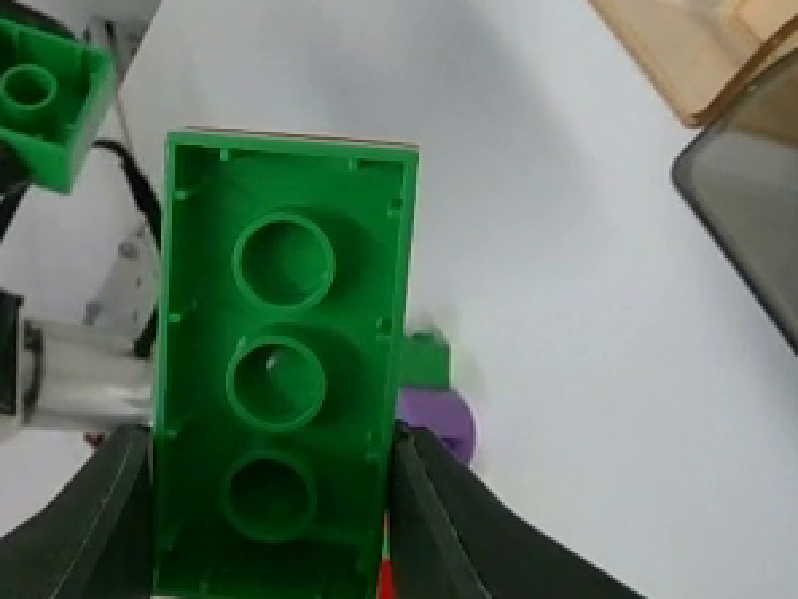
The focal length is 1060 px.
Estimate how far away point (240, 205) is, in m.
0.13
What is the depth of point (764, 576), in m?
0.30
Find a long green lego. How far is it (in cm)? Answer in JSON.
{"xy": [280, 372], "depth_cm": 13.8}
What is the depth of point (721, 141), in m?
0.27
